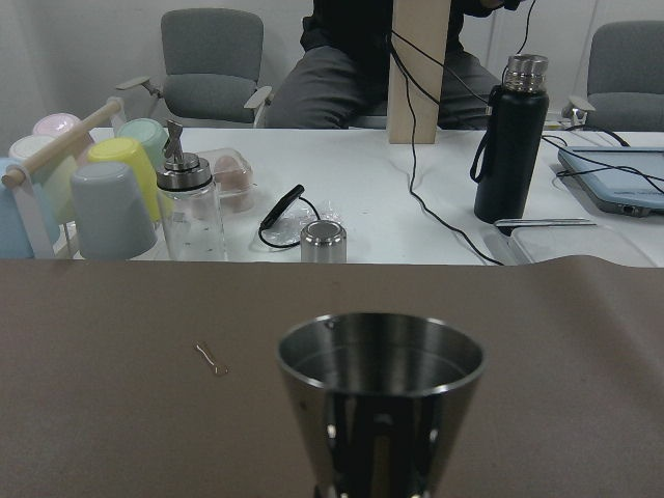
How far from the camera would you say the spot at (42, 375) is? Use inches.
12.4 in
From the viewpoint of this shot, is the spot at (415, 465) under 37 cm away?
yep
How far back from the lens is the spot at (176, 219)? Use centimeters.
46.2 cm
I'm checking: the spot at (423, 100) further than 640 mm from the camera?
yep
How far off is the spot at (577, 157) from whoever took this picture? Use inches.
33.2 in
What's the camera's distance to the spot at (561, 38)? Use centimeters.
208.6 cm
